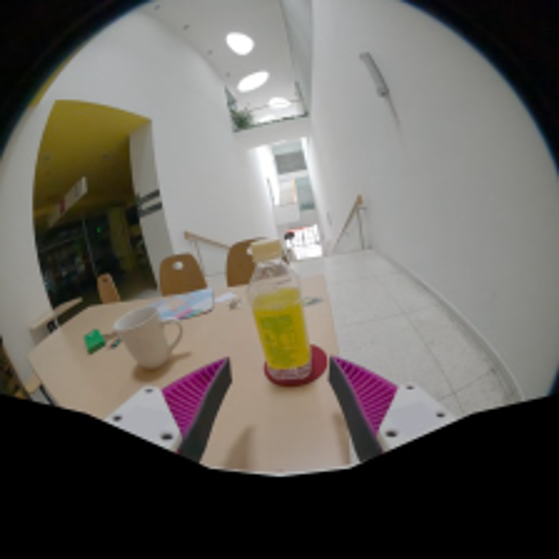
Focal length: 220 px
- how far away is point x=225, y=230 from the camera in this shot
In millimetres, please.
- About 5301 mm
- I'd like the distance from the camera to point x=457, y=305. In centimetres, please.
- About 150.6 cm
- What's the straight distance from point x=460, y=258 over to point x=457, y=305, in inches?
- About 17.8 in
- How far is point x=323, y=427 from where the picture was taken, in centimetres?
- About 18.7 cm
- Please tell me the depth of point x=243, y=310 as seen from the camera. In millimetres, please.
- About 515 mm
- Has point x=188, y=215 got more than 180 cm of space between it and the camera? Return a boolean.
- True
